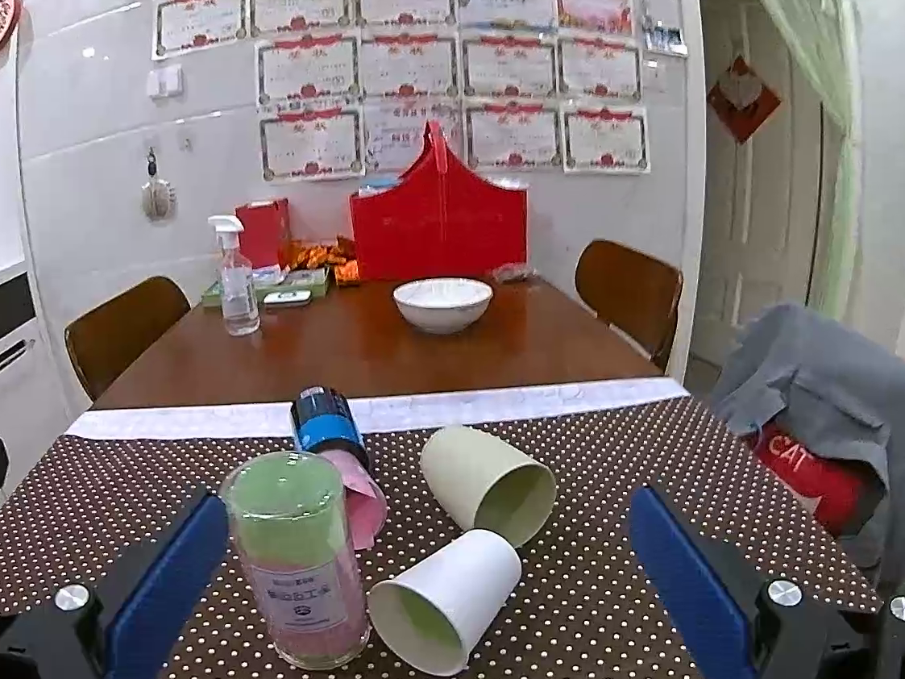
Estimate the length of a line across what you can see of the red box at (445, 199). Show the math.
Physical span ≈ 41.1 cm
Edge pixels: (350, 204), (526, 196)
Span in pixels = √((526 - 350)² + (204 - 196)²) = 176 px
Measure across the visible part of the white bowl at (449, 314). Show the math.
Physical span ≈ 14.7 cm
Edge pixels: (397, 306), (487, 306)
Span in pixels = 487 - 397 = 90 px
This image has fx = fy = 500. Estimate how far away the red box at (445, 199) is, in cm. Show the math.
Depth = focal length × physical span / span in pixels = 500 × 41.1 / 176 = 116.8 cm
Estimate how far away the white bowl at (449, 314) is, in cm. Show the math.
Depth = focal length × physical span / span in pixels = 500 × 14.7 / 90 = 81.7 cm
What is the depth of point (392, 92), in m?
1.178
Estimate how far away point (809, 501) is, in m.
0.517
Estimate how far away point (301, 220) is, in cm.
127.8
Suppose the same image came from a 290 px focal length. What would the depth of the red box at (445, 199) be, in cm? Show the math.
Depth = focal length × physical span / span in pixels = 290 × 41.1 / 176 = 67.7 cm
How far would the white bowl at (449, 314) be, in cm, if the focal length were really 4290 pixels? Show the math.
Depth = focal length × physical span / span in pixels = 4290 × 14.7 / 90 = 700.7 cm
